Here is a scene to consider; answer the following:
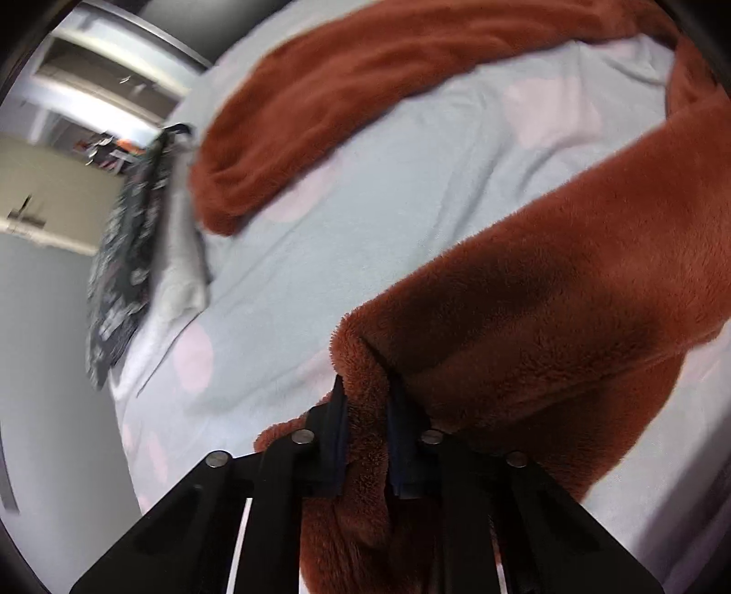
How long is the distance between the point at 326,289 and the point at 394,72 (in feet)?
0.553

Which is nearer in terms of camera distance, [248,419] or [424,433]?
[424,433]

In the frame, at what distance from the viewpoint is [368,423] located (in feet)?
0.321

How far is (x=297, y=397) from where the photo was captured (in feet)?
0.548

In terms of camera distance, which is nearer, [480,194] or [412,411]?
[412,411]

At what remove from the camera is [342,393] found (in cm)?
9.9

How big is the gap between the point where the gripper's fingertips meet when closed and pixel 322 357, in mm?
40

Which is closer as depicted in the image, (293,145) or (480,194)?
(480,194)

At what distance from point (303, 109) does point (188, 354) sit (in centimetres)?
23.9

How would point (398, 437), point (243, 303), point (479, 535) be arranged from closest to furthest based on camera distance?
point (479, 535) < point (398, 437) < point (243, 303)

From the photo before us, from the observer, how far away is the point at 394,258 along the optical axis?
0.493 ft

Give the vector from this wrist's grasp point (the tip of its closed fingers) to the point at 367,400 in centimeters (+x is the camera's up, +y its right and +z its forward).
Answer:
(0.1, 0.1, -3.2)

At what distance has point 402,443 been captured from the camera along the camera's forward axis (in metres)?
0.075

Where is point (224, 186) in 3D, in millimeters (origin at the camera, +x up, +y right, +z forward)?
(106, -122, 205)

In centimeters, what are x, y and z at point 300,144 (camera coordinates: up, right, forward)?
(12.3, -4.9, 18.1)

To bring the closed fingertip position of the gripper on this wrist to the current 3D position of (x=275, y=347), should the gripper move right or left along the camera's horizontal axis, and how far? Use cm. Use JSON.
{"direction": "left", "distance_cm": 5.9}

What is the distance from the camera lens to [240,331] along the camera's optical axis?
0.196 meters

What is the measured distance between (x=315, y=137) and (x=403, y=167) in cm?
7.7

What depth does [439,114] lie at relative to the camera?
0.480 feet

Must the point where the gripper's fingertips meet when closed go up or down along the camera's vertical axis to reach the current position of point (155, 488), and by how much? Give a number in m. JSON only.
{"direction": "down", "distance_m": 0.212}

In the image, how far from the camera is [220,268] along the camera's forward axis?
0.218 metres

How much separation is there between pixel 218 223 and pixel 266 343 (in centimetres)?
11.8

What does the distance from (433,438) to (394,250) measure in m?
0.103

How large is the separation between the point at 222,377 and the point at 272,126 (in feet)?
0.703

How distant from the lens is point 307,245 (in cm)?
17.8

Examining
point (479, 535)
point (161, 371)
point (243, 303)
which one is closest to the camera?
point (479, 535)

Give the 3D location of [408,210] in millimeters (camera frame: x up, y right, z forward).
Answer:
(55, 24, 150)
